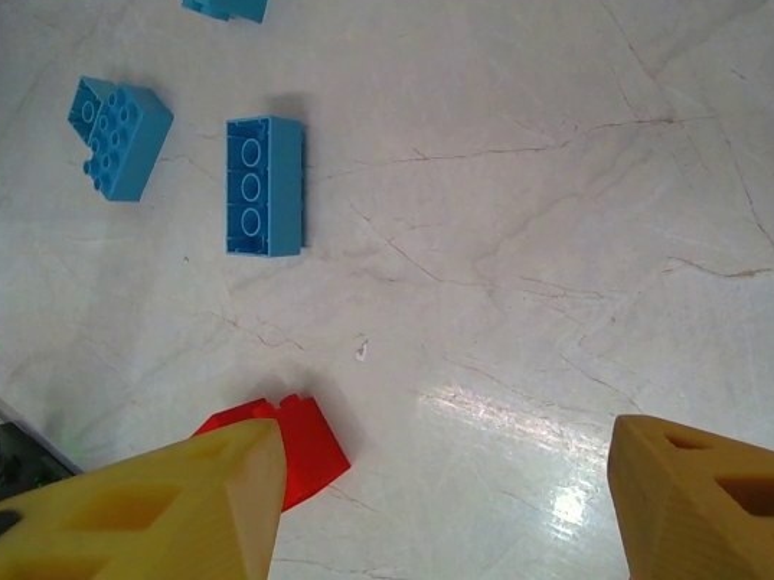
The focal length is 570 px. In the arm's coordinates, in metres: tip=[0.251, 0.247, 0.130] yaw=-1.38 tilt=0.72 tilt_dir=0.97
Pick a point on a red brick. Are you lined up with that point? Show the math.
Red brick: pixel (310, 450)
Where the gripper would land if lowered vertically: (625, 343)
Error right in the image ≈ -0.136 m
Error up in the image ≈ -0.056 m
Image right, in the arm's axes = (cos(yaw), sin(yaw)) = (cos(-1.38), sin(-1.38)) = (0.190, -0.982)
Image up, in the arm's axes = (-sin(yaw), cos(yaw)) = (0.982, 0.190)
Move = error right · image right + error up · image up = -0.136 · (0.190, -0.982) + (-0.056) · (0.982, 0.190) = (-0.081, 0.123) m
Target = tip + move = (0.251, 0.247) + (-0.081, 0.123) = (0.170, 0.370) m
Length of the move = √((-0.081)² + 0.123²) = 0.147 m
Lined up (within 0.02 m)? 0.147 ≥ 0.02, so no
